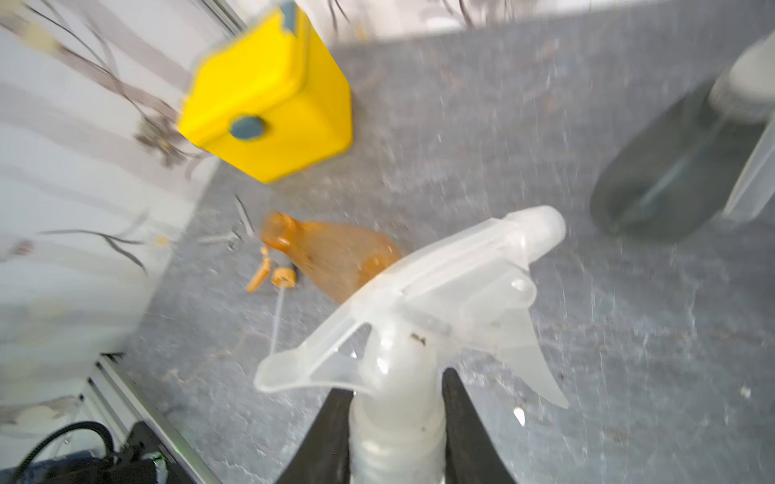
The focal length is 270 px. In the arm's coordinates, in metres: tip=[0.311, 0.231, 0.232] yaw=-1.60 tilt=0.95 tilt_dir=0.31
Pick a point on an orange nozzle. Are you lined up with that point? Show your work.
Orange nozzle: at (277, 274)
Going straight down, the gripper lands at: (485, 373)
Gap right in the picture ≈ -0.274 m
Gap up in the picture ≈ 0.117 m
Picture right, in the arm's axes = (cos(yaw), sin(yaw)) = (cos(-1.60), sin(-1.60)) = (-0.029, -1.000)
Picture up, in the arm's axes = (-sin(yaw), cos(yaw)) = (1.000, -0.029)
Move = gap right · picture right + gap up · picture up = -0.274 · (-0.029, -1.000) + 0.117 · (1.000, -0.029) = (0.125, 0.271) m
New position = tip + move = (0.311, 0.231) + (0.125, 0.271) = (0.436, 0.502) m
Distance to move = √(0.125² + 0.271²) = 0.298 m
Lined up (within 0.02 m)? 0.298 ≥ 0.02, so no
